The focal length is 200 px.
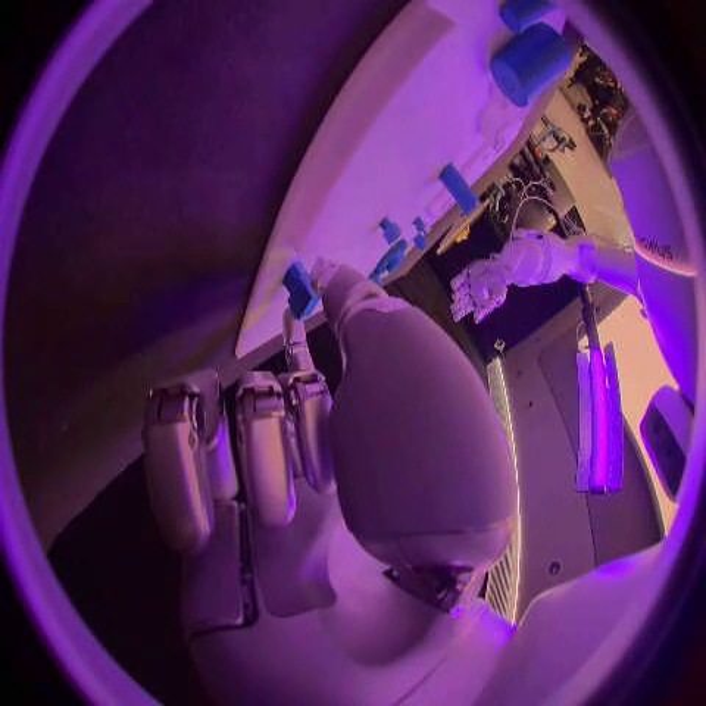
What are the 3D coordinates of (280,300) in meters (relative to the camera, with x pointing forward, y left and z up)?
(0.154, 0.055, 0.034)

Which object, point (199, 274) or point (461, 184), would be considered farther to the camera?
point (461, 184)

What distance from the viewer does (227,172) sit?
54 mm

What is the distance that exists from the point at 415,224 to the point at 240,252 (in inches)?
9.45

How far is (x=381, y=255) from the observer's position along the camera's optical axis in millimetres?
270

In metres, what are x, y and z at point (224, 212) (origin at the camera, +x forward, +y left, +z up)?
(0.067, 0.053, 0.048)

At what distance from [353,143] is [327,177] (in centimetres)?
1.7

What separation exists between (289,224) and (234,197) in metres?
0.031

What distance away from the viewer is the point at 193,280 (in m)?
0.079

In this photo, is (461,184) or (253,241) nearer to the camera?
(253,241)

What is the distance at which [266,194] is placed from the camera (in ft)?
0.250

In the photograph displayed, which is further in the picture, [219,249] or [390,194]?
[390,194]

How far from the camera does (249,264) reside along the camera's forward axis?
0.103m

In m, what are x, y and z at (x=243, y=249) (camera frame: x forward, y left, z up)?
(0.091, 0.056, 0.044)

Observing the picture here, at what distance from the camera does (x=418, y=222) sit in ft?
0.800

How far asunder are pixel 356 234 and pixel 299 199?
0.179 ft

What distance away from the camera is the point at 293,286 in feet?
0.394

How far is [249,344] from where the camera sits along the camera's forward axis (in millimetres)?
173

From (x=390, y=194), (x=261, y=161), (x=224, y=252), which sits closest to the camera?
(x=261, y=161)

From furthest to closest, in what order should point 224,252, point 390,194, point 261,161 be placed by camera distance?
point 390,194 > point 224,252 > point 261,161

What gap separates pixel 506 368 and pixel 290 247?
9.571 ft

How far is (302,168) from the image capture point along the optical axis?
0.241 feet

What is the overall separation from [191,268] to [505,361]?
3078 millimetres
